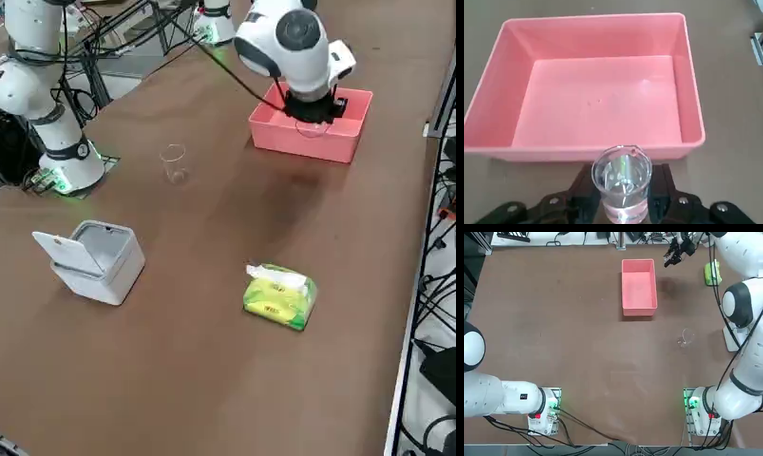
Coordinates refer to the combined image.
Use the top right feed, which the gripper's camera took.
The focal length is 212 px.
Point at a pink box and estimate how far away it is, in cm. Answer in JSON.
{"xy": [589, 151], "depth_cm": 27.4}
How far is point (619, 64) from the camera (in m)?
0.444
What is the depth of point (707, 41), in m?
0.475
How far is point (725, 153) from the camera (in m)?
0.357
